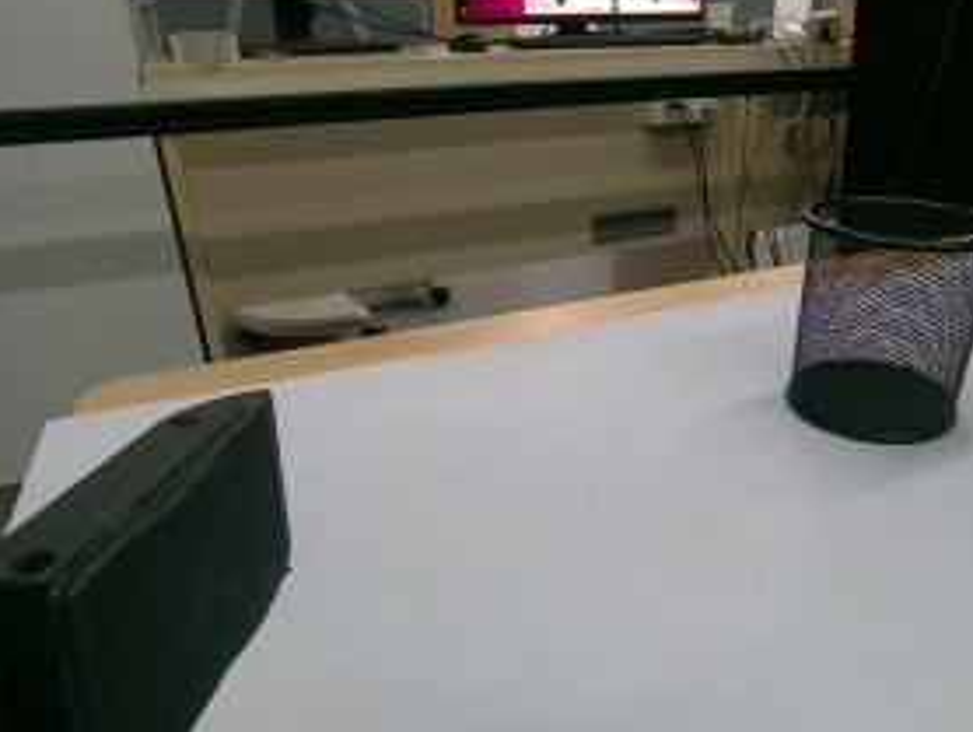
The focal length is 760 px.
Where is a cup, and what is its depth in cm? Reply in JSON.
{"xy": [894, 320], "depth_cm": 33.3}
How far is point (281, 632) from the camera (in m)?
0.25
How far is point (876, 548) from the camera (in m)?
0.29
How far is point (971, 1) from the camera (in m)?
1.35
